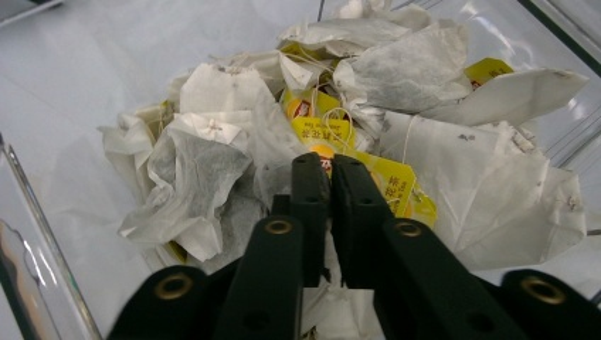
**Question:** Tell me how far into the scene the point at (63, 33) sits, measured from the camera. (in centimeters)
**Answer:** 19.8 centimeters

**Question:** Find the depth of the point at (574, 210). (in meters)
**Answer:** 0.094 meters

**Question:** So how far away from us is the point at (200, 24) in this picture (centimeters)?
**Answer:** 21.0 centimeters

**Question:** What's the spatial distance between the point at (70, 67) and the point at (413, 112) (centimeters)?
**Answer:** 20.5 centimeters

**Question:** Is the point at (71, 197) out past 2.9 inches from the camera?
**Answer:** yes

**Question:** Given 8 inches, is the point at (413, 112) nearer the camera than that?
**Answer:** yes

